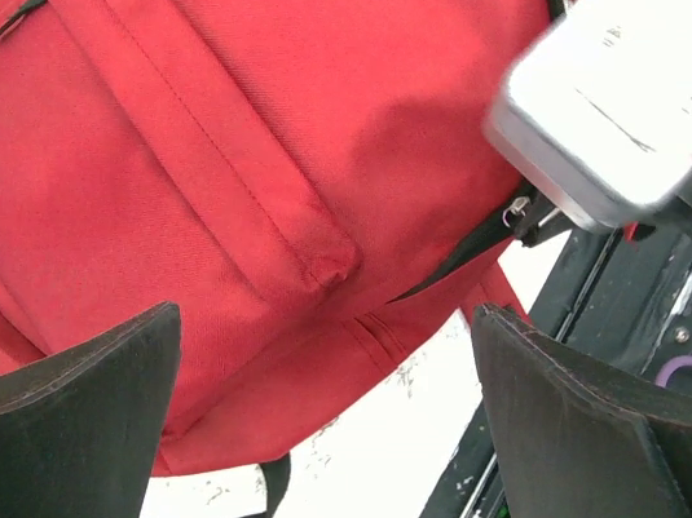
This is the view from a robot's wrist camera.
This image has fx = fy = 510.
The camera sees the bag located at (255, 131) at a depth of 25.5 cm.
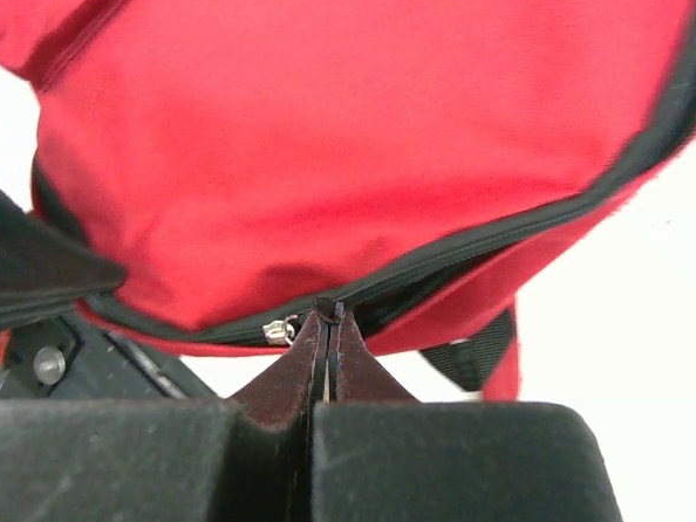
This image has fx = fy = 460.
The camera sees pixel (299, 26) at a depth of 17.7 cm.
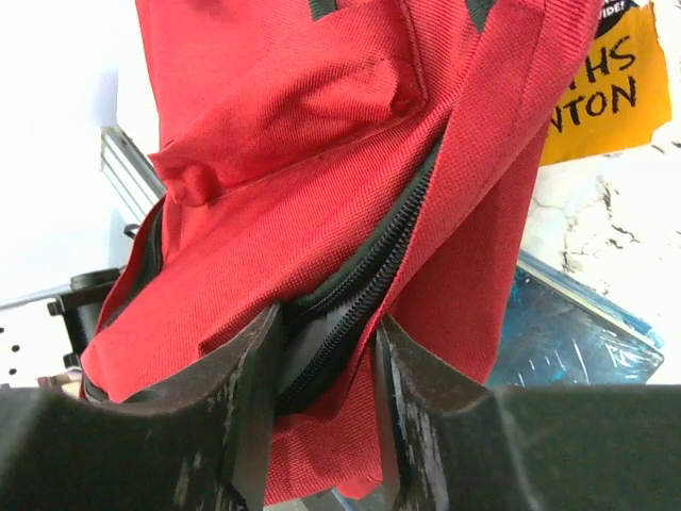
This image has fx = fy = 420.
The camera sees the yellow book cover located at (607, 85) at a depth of 16.0 cm.
